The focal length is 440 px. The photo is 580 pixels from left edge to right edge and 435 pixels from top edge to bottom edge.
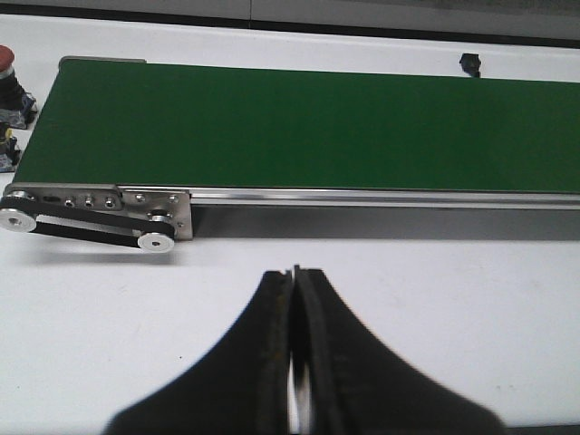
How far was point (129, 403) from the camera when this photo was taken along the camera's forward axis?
0.308 m

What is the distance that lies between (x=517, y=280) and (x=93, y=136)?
384 mm

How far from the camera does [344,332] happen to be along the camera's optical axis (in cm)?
8.6

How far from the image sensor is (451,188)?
36.5 cm

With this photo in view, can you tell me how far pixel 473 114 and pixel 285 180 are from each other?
0.669 ft

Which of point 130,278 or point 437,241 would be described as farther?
point 437,241

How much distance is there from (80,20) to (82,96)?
0.809 feet

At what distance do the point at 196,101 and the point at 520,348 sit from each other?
13.48 inches

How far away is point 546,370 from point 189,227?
12.08 inches

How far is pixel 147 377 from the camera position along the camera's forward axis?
0.319 meters

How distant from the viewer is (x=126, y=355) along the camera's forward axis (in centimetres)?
32.6

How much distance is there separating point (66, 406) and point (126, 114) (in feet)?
0.742

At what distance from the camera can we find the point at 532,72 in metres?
0.600

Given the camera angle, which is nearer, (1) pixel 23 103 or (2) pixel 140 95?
(2) pixel 140 95

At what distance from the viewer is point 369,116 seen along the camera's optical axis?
41.0 cm

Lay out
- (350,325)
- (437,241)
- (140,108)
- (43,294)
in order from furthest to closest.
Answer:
(437,241) → (140,108) → (43,294) → (350,325)

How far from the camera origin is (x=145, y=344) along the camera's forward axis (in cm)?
33.2

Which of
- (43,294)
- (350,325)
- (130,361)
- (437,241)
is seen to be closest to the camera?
(350,325)

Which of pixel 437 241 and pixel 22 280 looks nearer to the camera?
pixel 22 280

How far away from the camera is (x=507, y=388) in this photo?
34.0 cm

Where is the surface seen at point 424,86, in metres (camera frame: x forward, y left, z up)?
(0.445, -0.133, 0.111)

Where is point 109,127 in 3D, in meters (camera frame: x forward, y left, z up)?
(0.370, 0.150, 0.058)

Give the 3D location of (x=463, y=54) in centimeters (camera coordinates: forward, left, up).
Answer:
(58.9, -22.7, 18.8)
